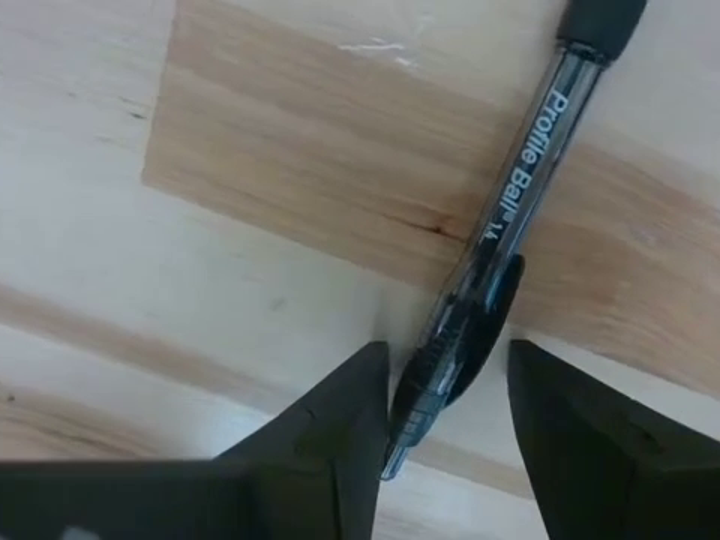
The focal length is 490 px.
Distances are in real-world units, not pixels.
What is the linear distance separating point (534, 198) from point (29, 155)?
9.3 cm

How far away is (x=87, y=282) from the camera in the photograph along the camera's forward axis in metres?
0.103

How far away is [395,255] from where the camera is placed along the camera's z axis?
0.091 metres

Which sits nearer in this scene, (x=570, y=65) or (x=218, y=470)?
(x=218, y=470)

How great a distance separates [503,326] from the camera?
3.67 inches

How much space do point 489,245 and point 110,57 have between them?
74 mm

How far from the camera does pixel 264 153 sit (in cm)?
8.7

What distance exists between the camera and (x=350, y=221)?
8.9 centimetres

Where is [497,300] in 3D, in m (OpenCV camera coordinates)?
(0.025, 0.006, 0.088)

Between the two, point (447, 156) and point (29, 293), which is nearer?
point (447, 156)

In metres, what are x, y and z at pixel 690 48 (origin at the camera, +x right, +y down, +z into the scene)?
(0.052, -0.035, 0.072)

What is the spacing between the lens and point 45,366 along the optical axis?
0.111m

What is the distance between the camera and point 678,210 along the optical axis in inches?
3.21

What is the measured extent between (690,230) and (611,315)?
2.1 centimetres

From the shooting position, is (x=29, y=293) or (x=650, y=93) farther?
(x=29, y=293)

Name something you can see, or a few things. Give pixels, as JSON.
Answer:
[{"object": "clear-barrelled black pen", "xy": [512, 225]}]

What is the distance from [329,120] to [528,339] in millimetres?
56

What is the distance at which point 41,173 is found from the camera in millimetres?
96
